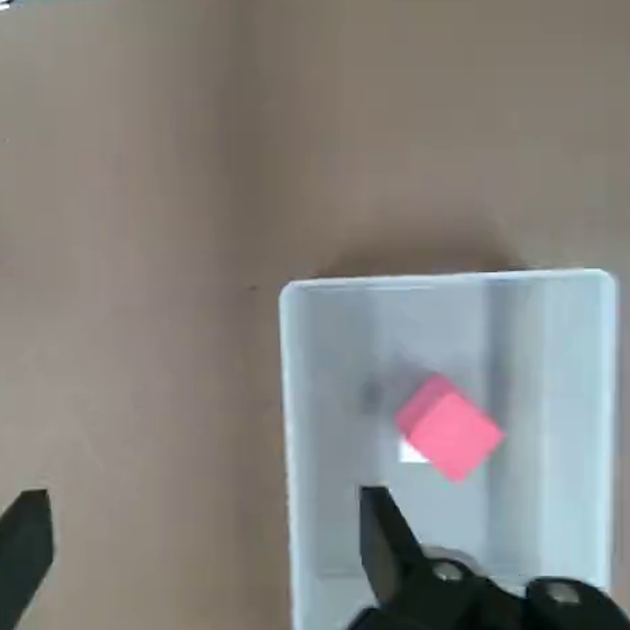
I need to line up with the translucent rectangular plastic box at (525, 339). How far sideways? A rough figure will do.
Right by 0.27m.
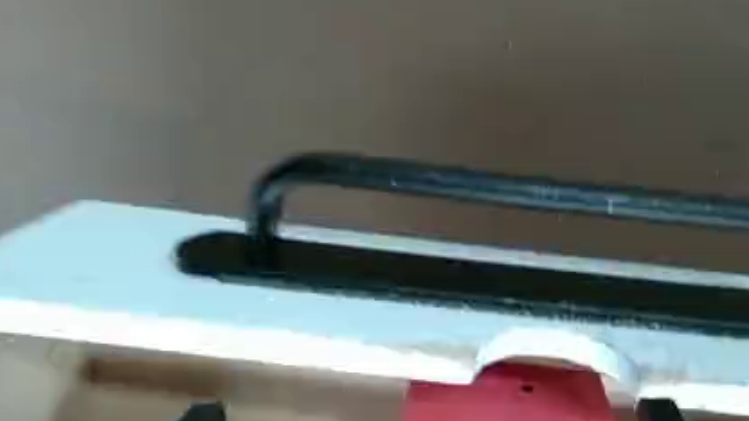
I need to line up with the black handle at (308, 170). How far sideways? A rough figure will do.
Left by 0.04m.
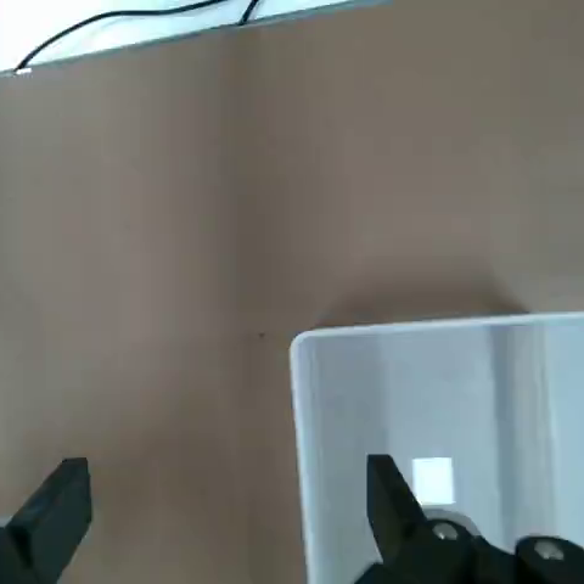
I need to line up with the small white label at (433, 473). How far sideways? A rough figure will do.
Right by 0.17m.
